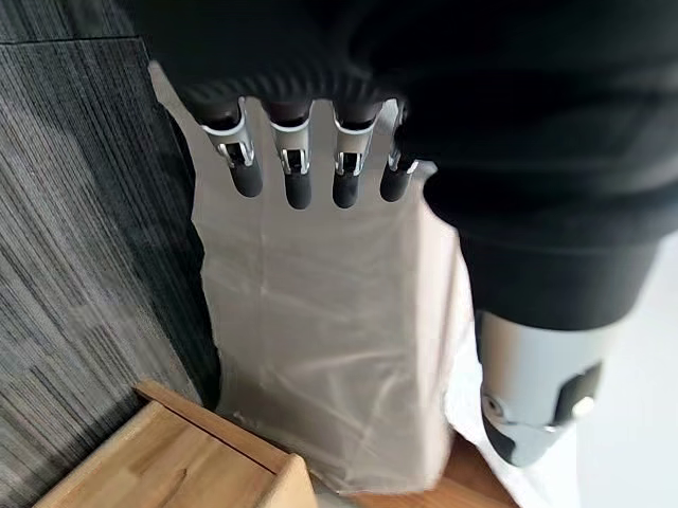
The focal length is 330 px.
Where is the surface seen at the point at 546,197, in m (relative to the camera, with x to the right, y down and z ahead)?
(0.030, -0.012, 0.051)

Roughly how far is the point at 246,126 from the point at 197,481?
22.61 inches

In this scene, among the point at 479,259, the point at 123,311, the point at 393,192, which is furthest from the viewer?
the point at 123,311

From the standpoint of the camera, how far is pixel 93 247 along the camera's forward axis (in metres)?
0.56

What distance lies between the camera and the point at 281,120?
0.429ft

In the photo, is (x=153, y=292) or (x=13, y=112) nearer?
(x=13, y=112)

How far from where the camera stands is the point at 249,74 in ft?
0.22

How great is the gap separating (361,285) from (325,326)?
0.352 ft

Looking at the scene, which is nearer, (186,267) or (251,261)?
(251,261)

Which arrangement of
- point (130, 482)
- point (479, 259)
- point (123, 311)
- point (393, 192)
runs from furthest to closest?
point (123, 311), point (130, 482), point (393, 192), point (479, 259)

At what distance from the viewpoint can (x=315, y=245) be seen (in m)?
0.44

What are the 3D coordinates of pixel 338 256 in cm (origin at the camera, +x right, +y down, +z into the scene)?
(-1.1, -2.2, 43.8)

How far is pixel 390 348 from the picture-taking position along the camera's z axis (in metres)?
0.49

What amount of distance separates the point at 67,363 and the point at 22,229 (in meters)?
0.23

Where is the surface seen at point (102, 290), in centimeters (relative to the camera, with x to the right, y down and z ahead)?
(-42.4, 3.0, 57.9)

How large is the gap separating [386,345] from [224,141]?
0.41 metres

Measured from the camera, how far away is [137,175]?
0.58 m

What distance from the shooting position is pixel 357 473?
2.305ft

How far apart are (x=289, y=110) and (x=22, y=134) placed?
0.56 m

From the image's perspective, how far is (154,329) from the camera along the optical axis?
666 mm

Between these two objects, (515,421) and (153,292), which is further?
(153,292)

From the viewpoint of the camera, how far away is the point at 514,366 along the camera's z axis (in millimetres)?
71

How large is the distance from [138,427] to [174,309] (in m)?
0.22
